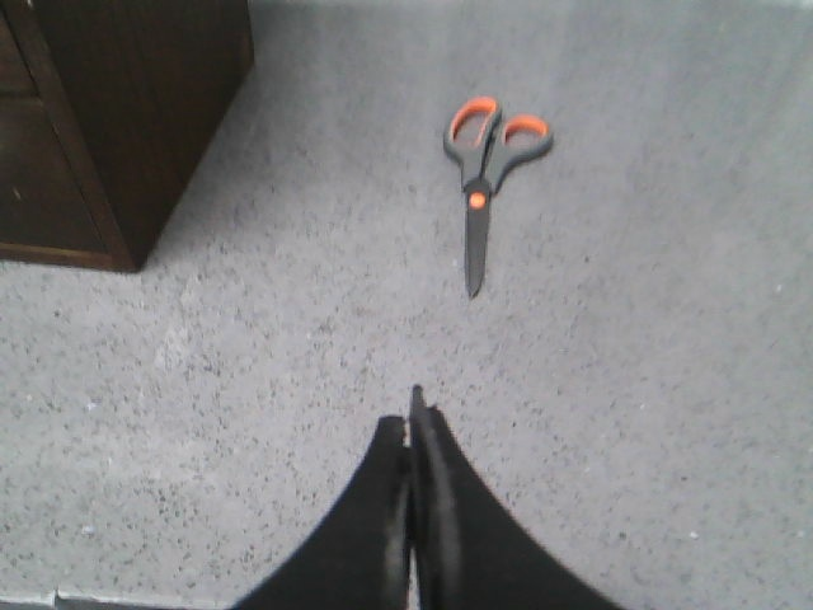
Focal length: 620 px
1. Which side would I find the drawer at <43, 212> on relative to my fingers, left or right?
left
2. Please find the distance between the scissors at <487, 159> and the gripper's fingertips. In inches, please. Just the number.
14.0
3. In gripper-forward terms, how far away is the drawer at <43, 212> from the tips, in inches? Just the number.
8.7
